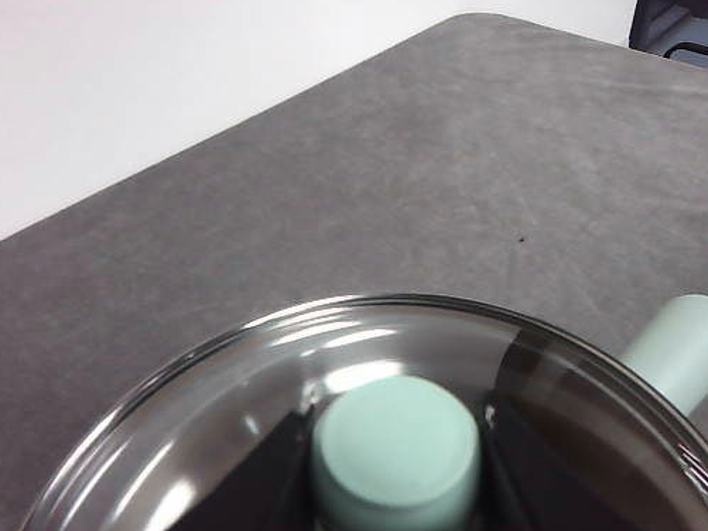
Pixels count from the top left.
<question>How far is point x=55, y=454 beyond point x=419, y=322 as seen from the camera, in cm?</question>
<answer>14.7 centimeters</answer>
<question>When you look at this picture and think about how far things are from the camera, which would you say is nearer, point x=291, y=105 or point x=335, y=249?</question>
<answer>point x=335, y=249</answer>
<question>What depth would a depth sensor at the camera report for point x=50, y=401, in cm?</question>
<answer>36.3 centimeters</answer>
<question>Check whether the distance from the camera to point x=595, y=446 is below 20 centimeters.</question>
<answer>yes</answer>
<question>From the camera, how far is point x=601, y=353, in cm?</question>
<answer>17.1 centimeters</answer>
